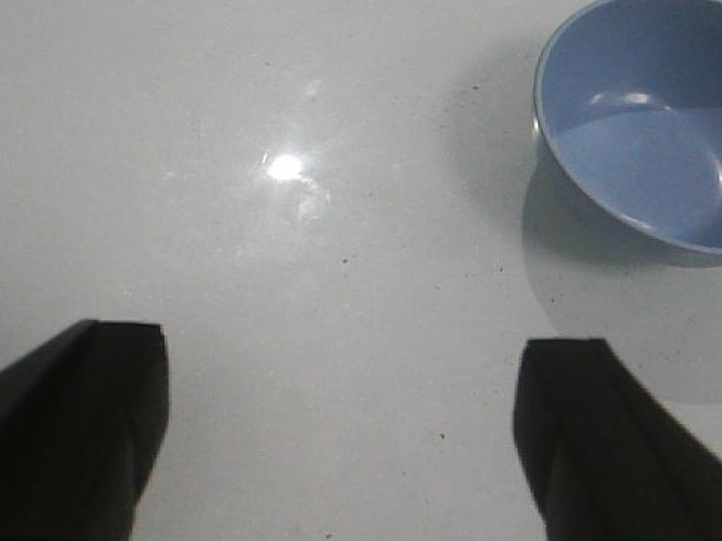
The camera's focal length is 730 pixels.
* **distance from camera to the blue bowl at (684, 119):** 365 mm
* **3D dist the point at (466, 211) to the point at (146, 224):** 150 mm
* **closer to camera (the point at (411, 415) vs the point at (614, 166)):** the point at (411, 415)
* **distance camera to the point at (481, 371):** 315 mm
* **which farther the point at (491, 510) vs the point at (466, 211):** the point at (466, 211)
